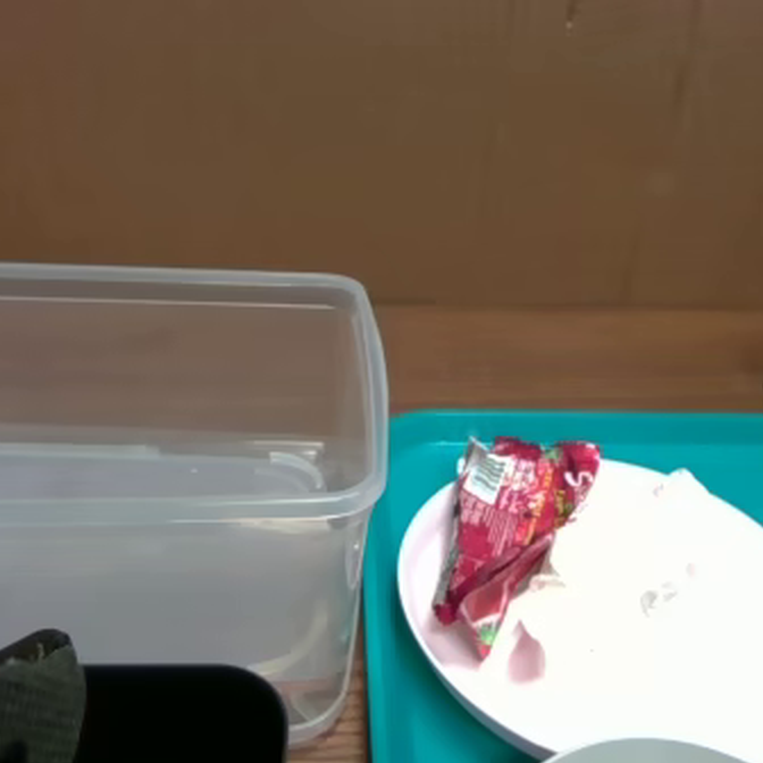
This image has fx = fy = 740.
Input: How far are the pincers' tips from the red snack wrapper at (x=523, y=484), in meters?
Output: 0.263 m
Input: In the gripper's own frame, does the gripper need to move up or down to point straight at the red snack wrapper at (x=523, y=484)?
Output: down
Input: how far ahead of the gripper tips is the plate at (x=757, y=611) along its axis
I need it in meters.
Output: 0.186 m
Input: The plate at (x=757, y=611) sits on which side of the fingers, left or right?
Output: right
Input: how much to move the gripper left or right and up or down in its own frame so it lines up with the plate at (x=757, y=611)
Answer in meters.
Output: right by 0.144 m, then down by 0.154 m
